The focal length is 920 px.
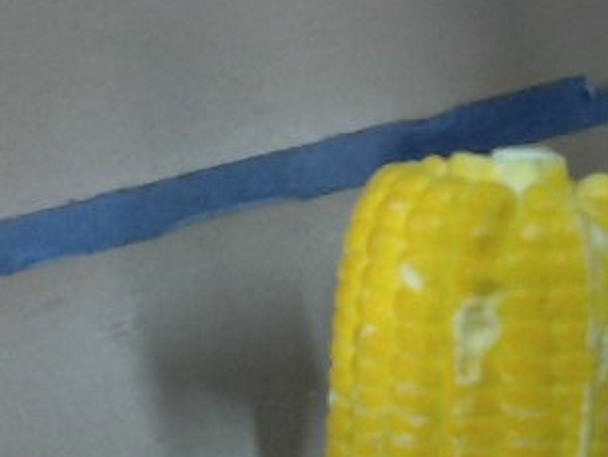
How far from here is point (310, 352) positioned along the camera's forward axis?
0.583 feet

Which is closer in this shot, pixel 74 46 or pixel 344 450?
pixel 344 450

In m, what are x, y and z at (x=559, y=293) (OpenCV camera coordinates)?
(0.037, 0.009, 0.130)

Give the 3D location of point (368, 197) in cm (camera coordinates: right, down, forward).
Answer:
(1.0, -0.5, 14.8)

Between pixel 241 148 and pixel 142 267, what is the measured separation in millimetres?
29

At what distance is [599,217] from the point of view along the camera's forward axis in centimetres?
13.4

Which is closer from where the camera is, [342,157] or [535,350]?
[535,350]

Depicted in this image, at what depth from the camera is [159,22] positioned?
173 mm

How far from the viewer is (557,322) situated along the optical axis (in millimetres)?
130

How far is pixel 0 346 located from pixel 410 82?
0.300ft

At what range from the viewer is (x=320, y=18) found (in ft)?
0.557

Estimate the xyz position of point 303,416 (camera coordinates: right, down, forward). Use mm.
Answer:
(0, 36, 179)

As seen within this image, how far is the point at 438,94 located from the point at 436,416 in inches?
2.49

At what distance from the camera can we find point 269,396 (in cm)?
17.9

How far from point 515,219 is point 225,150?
6.4 cm

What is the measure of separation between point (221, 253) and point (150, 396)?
31mm

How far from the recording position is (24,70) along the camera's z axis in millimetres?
177

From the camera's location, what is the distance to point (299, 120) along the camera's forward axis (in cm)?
17.3

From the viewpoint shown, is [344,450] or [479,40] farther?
[479,40]

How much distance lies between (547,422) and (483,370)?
0.012 metres

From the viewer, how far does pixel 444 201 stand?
0.137 meters
